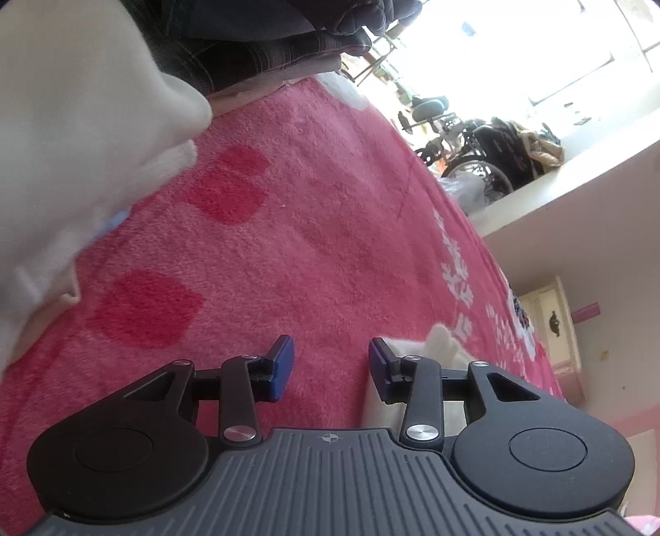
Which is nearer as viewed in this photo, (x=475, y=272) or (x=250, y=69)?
(x=250, y=69)

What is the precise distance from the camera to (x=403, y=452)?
0.186ft

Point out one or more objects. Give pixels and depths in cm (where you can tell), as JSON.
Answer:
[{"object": "large white cloth", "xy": [74, 156]}, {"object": "wheelchair", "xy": [487, 164], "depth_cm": 161.9}, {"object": "pink blanket", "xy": [313, 230], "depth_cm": 23.0}, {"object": "white ledge", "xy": [576, 172], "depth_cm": 117.7}, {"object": "cream garment", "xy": [437, 342], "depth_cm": 26.5}]

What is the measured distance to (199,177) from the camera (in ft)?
0.575

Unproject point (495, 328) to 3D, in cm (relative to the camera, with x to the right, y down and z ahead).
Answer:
(24.9, 8.6, 42.0)

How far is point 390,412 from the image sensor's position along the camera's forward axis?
20.3 cm

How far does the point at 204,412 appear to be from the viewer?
0.124 m

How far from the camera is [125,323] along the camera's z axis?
11.7 cm

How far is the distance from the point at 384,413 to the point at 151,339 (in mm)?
158

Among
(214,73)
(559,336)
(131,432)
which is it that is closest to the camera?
(131,432)

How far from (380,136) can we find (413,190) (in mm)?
84

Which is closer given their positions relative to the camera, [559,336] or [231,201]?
[231,201]

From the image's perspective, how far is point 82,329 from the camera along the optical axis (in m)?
0.101

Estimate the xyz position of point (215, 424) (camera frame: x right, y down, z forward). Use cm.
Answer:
(-5.4, 7.1, 12.4)

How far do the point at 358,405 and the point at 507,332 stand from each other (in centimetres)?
38.5

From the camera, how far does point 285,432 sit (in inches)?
2.58

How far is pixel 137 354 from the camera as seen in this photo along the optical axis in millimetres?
116

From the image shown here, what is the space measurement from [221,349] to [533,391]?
0.139m
